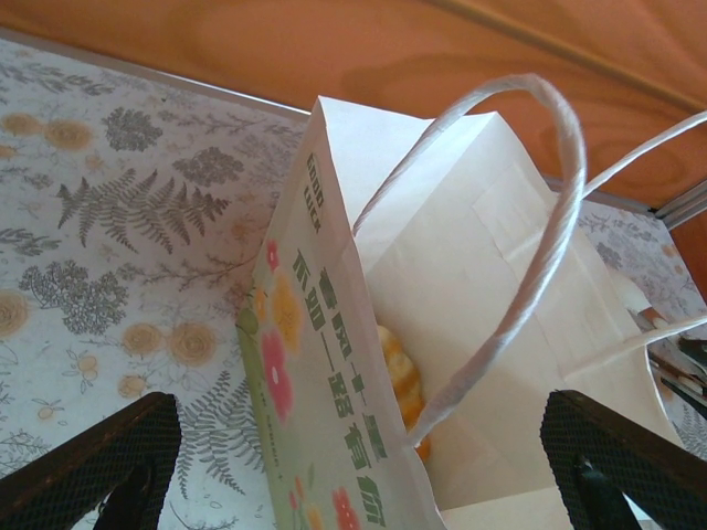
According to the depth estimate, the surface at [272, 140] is 0.532 m from the camera.
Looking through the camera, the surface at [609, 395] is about 0.205 m away.
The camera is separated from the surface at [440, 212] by 0.292 m.
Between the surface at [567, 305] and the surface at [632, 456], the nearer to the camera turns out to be the surface at [632, 456].
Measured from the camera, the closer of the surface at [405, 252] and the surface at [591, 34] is the surface at [405, 252].
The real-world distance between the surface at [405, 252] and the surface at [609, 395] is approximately 0.169 m.
